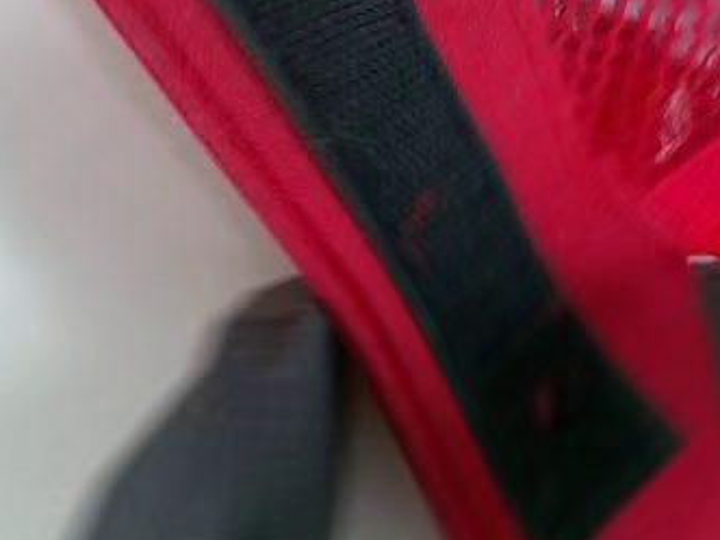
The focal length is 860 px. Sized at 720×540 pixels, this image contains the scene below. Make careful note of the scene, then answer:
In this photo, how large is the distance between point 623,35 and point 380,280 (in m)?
0.050

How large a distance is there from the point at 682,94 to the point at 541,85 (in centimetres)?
2.3

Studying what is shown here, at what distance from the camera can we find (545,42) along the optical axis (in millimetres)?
101

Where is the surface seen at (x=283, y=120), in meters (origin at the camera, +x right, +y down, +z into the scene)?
(-0.007, -0.015, 0.084)

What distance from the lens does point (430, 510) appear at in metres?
0.086

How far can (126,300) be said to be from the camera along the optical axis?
0.305ft

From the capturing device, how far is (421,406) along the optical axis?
8.6 centimetres

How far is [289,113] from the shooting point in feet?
0.275

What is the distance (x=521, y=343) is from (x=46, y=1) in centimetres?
6.5

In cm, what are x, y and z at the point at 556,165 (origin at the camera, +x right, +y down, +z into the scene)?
(2.3, -1.2, 9.7)

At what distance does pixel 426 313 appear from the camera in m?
0.087

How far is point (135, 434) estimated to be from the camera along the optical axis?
0.081 meters

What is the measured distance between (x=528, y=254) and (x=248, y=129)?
0.033 meters

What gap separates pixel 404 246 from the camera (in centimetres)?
8.7

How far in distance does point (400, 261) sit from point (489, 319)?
0.039 feet

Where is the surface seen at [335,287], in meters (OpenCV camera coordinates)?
(-0.002, 0.002, 0.084)

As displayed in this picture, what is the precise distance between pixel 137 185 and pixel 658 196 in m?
0.062

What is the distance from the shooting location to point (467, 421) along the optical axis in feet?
0.287
